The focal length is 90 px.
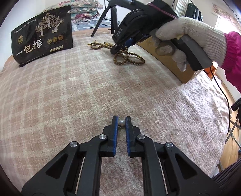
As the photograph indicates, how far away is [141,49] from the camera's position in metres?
0.286

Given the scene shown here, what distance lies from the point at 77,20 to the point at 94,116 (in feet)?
3.667

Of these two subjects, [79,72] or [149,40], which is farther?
[149,40]

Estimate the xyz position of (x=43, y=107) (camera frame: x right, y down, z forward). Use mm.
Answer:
(-127, 20, 113)

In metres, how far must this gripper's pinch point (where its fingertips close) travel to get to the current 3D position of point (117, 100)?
0.030

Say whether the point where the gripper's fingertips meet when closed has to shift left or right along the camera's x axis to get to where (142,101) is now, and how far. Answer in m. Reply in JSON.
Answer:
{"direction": "right", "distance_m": 0.035}

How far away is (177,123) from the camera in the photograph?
13.3 centimetres

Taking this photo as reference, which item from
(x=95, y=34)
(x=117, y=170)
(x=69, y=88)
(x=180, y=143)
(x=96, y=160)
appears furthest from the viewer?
(x=95, y=34)

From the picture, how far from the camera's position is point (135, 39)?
0.642ft

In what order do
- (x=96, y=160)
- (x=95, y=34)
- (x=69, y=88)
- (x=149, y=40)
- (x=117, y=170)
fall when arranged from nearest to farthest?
1. (x=96, y=160)
2. (x=117, y=170)
3. (x=69, y=88)
4. (x=149, y=40)
5. (x=95, y=34)

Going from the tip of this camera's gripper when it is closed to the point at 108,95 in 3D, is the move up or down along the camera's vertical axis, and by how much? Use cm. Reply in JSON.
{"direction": "up", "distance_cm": 3.3}

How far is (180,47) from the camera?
0.110m

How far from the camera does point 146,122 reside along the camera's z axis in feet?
0.423

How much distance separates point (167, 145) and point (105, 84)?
0.134 m

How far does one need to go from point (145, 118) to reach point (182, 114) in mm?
83

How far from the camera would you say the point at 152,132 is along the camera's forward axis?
0.393 feet

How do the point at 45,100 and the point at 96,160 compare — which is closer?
the point at 96,160

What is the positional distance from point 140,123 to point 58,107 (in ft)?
0.419

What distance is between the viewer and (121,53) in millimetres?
233

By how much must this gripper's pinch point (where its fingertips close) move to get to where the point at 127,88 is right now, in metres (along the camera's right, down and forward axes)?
(0.013, -0.046, 0.033)

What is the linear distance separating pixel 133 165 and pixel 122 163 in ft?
0.045

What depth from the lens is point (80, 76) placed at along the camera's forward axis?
167 millimetres

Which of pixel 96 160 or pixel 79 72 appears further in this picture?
pixel 79 72

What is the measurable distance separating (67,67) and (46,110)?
0.110m

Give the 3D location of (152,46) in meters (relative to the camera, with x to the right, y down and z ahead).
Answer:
(0.098, -0.153, 0.250)

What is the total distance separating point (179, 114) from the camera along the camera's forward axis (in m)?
0.145

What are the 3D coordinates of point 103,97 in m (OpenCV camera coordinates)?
(-0.026, 0.004, 0.144)
